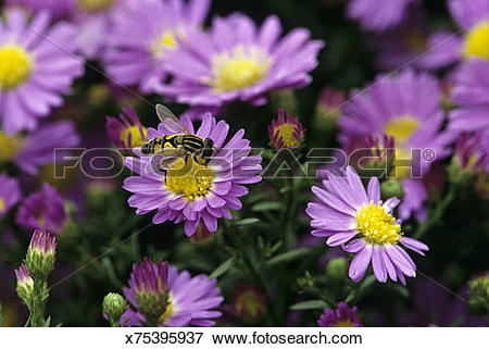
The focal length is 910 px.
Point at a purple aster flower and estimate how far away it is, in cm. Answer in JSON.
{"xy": [240, 62], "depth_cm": 18.6}
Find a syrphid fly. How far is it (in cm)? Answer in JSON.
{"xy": [178, 141], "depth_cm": 14.2}
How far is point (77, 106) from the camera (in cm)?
20.4
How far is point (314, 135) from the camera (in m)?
0.186
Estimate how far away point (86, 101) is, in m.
0.206
